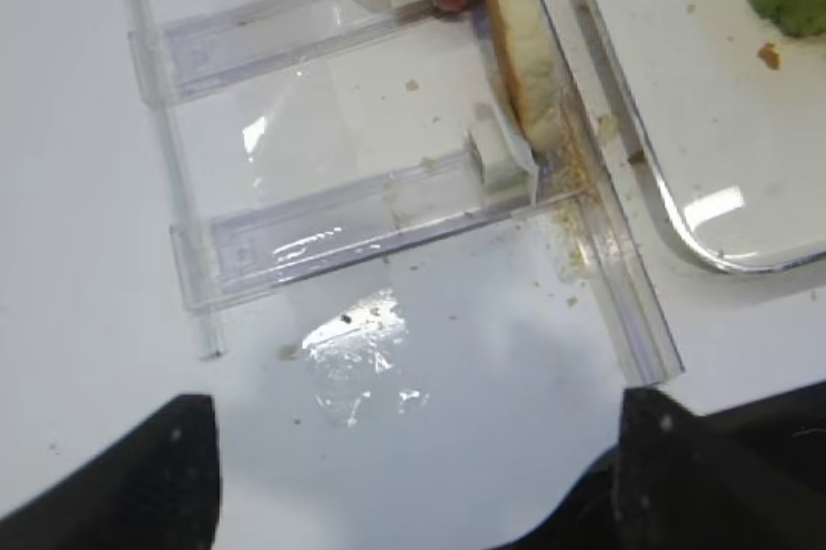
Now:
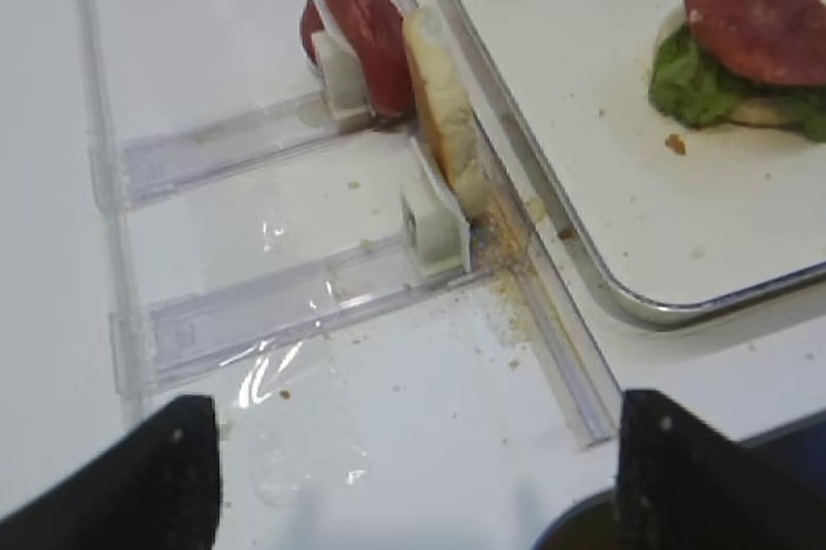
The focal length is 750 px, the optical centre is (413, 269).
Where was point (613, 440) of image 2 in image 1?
[662, 385]
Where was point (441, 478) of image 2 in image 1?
[494, 411]
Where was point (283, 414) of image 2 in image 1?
[344, 336]
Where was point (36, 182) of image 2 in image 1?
[77, 63]
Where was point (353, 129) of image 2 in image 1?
[412, 17]
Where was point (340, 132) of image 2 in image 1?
[397, 20]
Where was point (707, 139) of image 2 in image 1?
[804, 51]
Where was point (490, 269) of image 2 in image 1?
[555, 199]
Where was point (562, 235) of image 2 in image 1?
[632, 160]
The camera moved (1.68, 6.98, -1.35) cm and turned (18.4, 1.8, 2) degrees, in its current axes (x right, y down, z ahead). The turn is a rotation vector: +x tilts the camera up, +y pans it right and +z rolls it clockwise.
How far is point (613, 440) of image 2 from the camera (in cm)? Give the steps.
Match in image 1: (662, 385)
Lens distortion: small
With the camera's turn undone = (662, 385) rotated by (-18.4, -1.8, -2) degrees = (670, 642)
Parallax in y = 642 − 440 = 202 px
Pixels from centre = 642 − 269 = 373 px
Depth = (focal length × move down − pixels from centre × move ahead) ÷ parallax = (750 × 6.98 − 373 × (-1.35)) ÷ 202 = (5235 − (-503.55)) ÷ 202 = 5738.55 ÷ 202 = 28.4 cm
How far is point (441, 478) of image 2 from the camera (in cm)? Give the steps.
Match in image 1: (494, 411)
Lens distortion: small
With the camera's turn undone = (494, 411) rotated by (-18.4, -1.8, -2) degrees = (489, 683)
Parallax in y = 683 − 478 = 205 px
Pixels from centre = 683 − 269 = 414 px
Depth = (focal length × move down − pixels from centre × move ahead) ÷ parallax = (750 × 6.98 − 414 × (-1.35)) ÷ 205 = (5235 − (-558.9)) ÷ 205 = 5793.9 ÷ 205 = 28.3 cm
